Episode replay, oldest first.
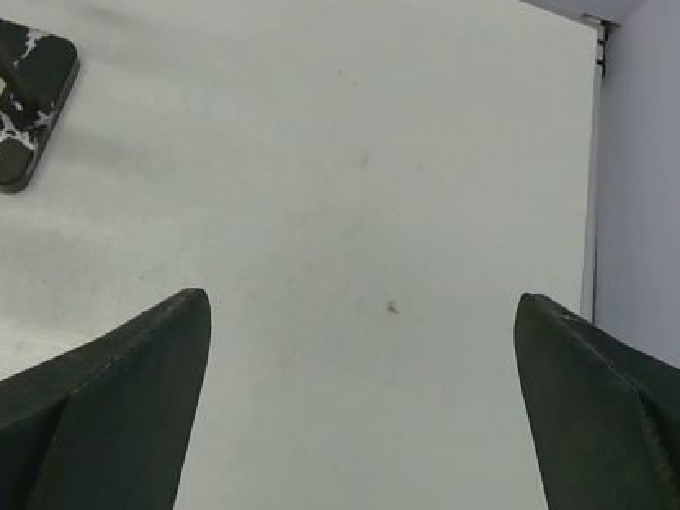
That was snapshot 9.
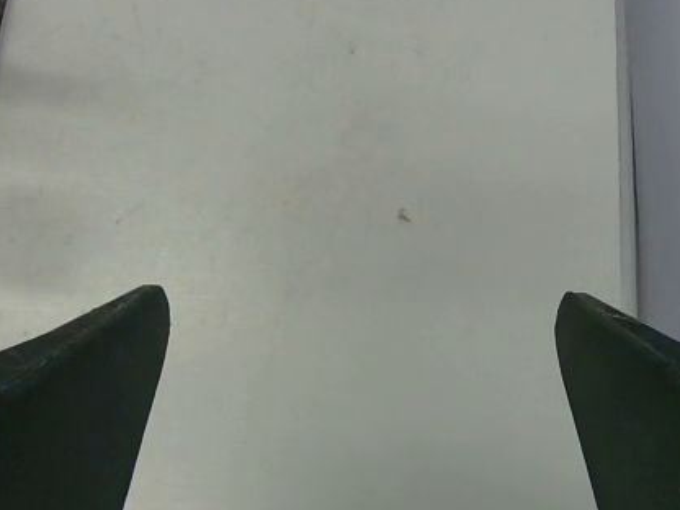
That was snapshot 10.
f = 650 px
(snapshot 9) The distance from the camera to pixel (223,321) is 20 inches.
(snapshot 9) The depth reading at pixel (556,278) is 23 inches.
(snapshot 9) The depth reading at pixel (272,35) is 24 inches.
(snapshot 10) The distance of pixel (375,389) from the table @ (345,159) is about 7 inches.
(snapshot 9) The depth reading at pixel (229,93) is 23 inches.
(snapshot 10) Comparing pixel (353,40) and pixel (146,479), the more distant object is pixel (353,40).
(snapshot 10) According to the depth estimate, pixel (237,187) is 19 inches from the camera.
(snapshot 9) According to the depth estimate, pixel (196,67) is 23 inches from the camera.
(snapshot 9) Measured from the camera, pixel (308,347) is 21 inches away.
